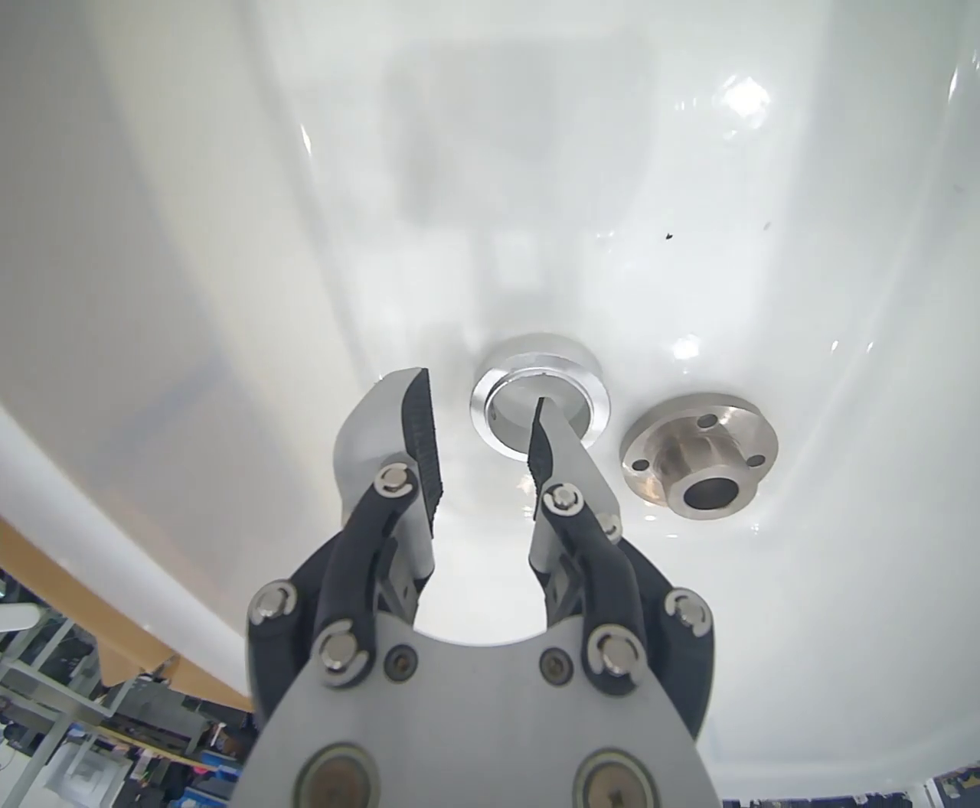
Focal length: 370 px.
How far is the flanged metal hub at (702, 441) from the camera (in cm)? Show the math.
Physical size ≈ 4.6 cm
Edge pixels: (669, 508), (726, 395)
Apparent size = √((726 − 669)² + (508 − 395)²) = 127 px
Depth = focal length × physical size ÷ apparent size = 370 × 4.6 ÷ 127 = 13.4 cm
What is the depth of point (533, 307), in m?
0.12
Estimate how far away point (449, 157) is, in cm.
9.9
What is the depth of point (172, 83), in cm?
9.4
